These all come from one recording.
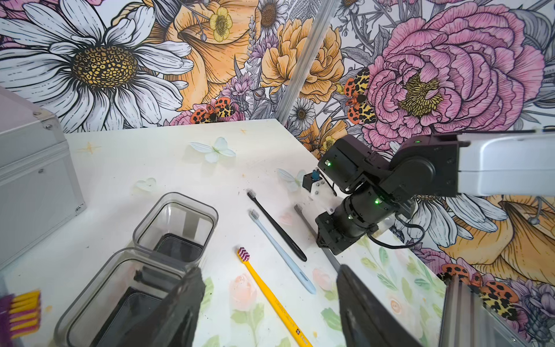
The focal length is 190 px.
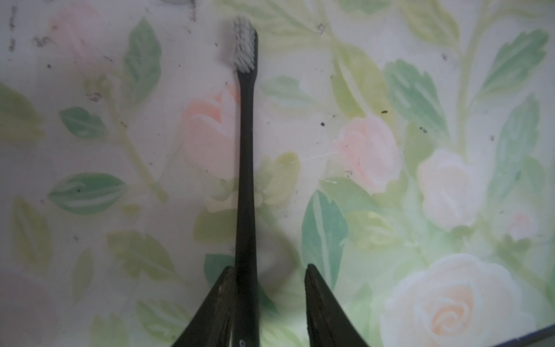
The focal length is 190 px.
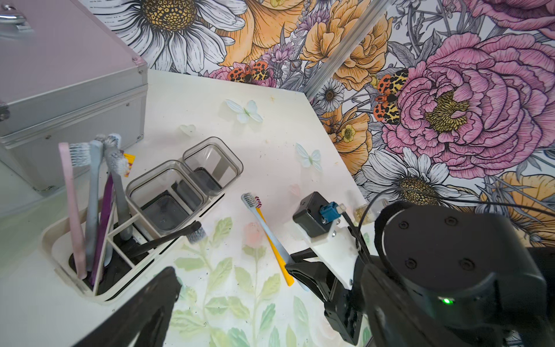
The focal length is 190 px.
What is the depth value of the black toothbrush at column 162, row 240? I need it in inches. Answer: 8.5 in.
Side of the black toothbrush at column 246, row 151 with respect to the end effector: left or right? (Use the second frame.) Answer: Left.
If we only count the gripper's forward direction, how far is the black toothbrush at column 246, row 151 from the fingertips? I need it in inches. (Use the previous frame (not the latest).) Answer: 1.2 in.
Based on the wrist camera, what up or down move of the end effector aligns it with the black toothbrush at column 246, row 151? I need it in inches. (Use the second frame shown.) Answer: Up: 2.0 in.
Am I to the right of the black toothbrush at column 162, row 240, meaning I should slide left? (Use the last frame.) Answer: Yes.
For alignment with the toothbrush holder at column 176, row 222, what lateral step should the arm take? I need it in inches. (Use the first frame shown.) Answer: Left: 5.5 in.
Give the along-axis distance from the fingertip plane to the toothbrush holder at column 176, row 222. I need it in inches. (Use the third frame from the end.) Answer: 6.4 in.
